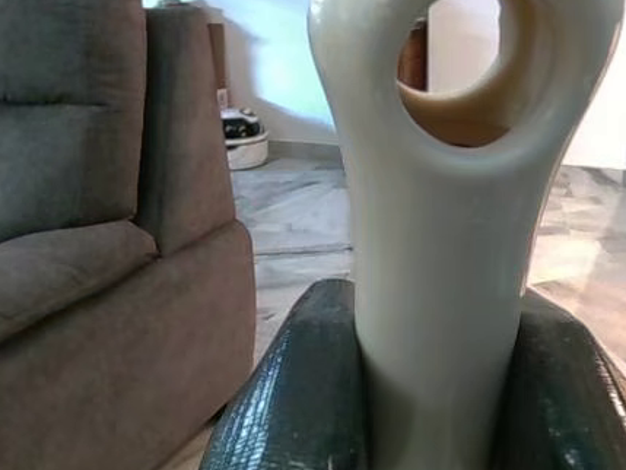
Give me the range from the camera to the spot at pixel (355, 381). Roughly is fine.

7 cm

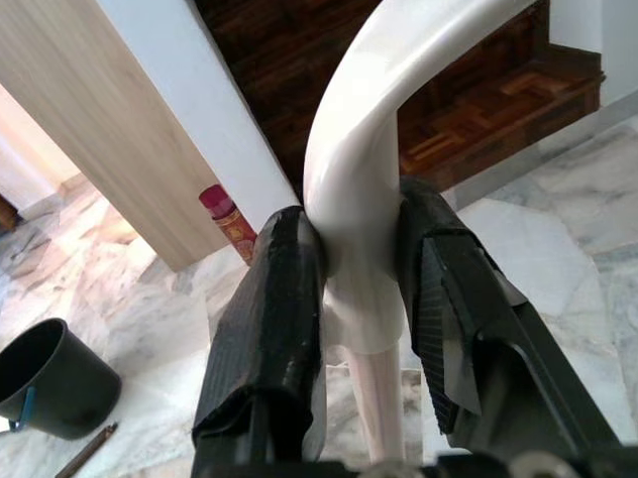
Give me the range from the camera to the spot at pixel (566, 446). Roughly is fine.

8 cm

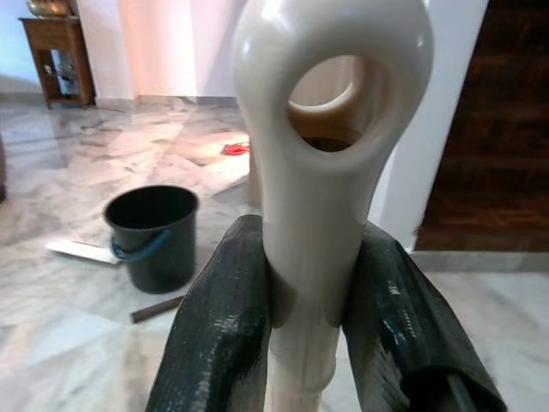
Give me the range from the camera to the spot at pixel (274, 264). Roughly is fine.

7 cm

